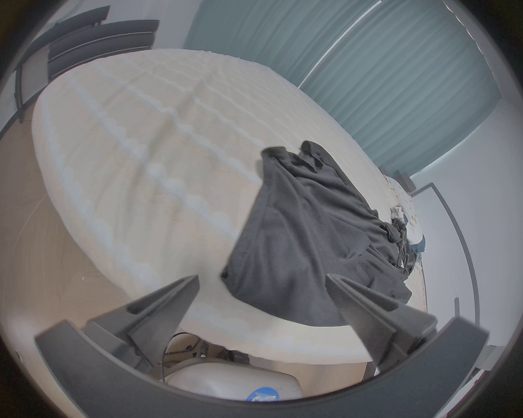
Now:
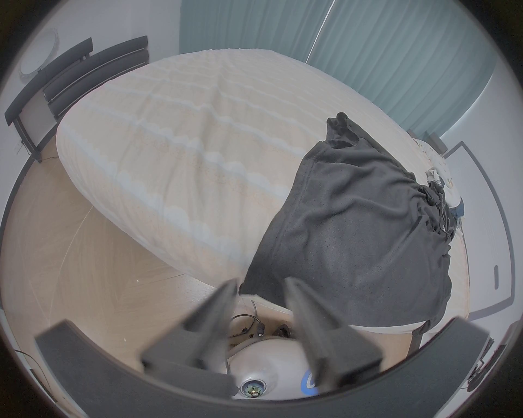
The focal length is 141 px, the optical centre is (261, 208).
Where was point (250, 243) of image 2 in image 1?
[171, 276]
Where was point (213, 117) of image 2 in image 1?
[173, 124]
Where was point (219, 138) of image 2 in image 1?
[170, 148]
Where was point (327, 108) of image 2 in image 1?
[302, 135]
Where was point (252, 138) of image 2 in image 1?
[206, 154]
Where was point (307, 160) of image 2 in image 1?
[260, 189]
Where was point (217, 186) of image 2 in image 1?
[149, 204]
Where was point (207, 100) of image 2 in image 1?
[176, 104]
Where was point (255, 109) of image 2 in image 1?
[222, 123]
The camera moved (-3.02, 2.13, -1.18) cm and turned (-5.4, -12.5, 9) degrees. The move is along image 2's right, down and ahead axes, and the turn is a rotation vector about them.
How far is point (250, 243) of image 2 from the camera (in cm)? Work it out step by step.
In image 1: (171, 276)
Lens distortion: too large to triangulate
Depth ≈ 12.1 cm
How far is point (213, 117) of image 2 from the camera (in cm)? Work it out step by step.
In image 1: (173, 124)
Lens distortion: too large to triangulate
Depth ≈ 17.4 cm
